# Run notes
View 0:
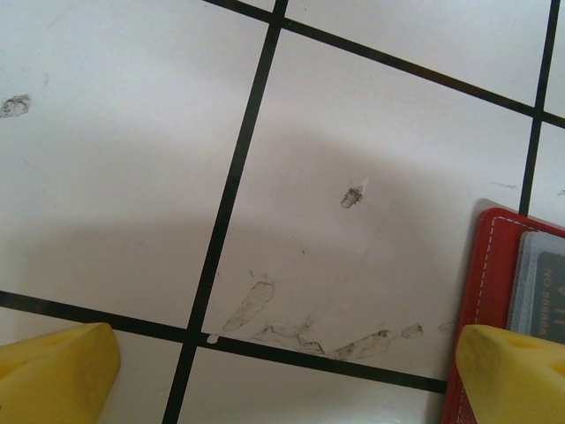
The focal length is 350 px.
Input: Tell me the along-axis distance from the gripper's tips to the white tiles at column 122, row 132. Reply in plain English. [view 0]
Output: Depth-wise, along the approach, the white tiles at column 122, row 132 lies in front of the fingers by 30 mm.
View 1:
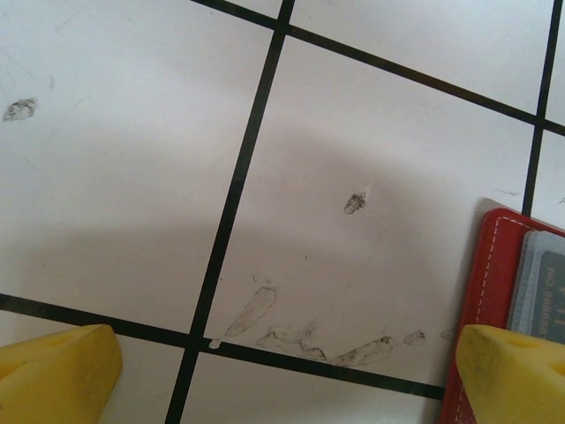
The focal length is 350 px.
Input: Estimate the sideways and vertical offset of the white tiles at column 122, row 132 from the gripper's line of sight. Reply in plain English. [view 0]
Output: The sideways and vertical offset from the gripper's axis to the white tiles at column 122, row 132 is 47 mm to the left and 49 mm up.
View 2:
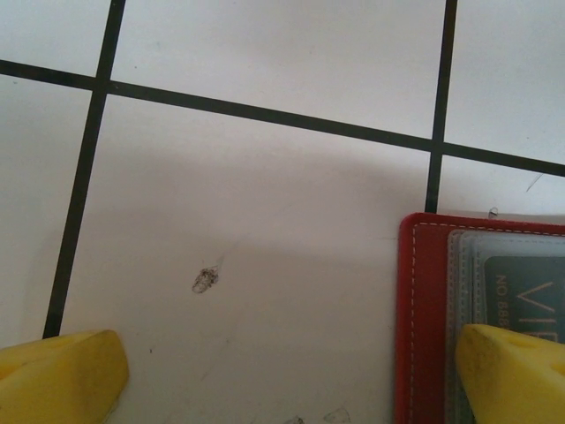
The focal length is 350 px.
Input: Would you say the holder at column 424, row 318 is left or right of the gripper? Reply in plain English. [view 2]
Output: To grasp the holder at column 424, row 318, the jaws have to slide right.
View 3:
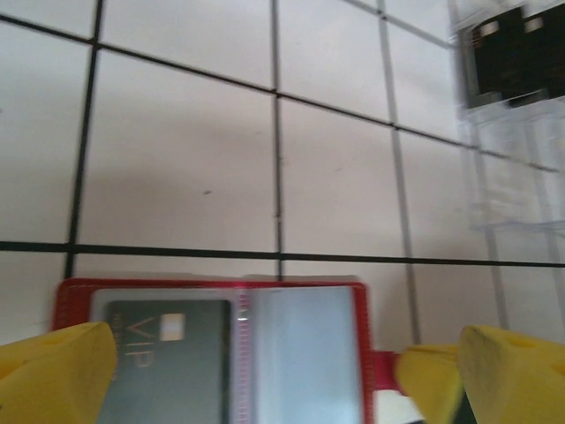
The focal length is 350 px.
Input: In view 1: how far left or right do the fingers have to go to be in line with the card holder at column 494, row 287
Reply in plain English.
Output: The lateral shift required before the jaws line up with the card holder at column 494, row 287 is 69 mm to the right.
